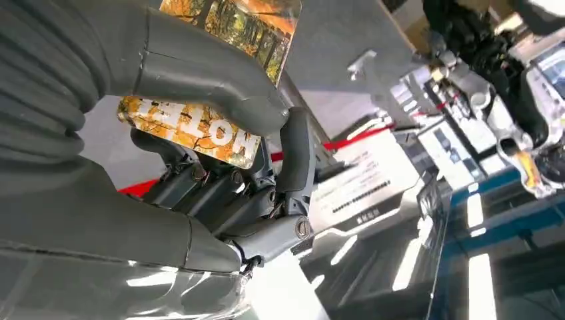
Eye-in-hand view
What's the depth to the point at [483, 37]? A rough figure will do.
approximately 1.5 m
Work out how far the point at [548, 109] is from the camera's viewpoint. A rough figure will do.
approximately 1.4 m
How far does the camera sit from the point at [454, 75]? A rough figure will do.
approximately 1.5 m
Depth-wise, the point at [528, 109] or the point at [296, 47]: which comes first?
the point at [528, 109]
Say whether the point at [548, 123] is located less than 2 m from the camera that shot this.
yes
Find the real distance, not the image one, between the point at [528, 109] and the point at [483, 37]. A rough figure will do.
approximately 0.4 m
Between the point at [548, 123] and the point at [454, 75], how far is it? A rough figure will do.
approximately 0.5 m
